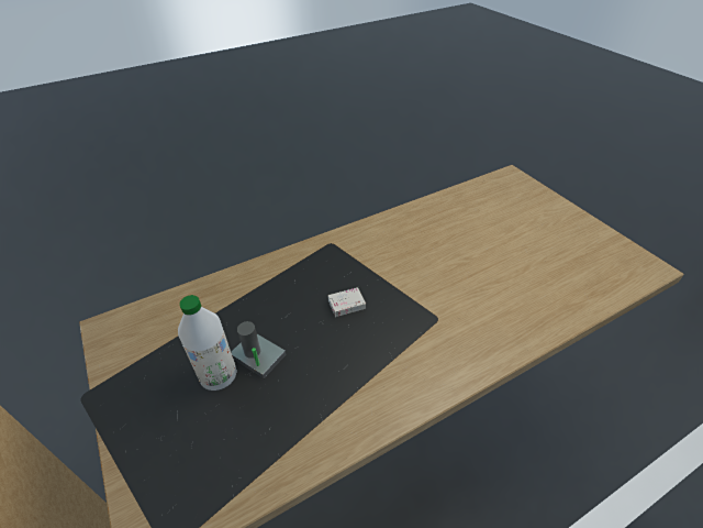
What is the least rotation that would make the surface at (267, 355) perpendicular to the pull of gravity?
0°

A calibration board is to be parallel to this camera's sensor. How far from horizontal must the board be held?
46°

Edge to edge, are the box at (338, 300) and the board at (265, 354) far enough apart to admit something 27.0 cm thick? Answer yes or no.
no

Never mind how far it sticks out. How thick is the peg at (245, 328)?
3.1 cm

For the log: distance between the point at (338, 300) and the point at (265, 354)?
18.7 cm

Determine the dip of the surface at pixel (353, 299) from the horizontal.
1°

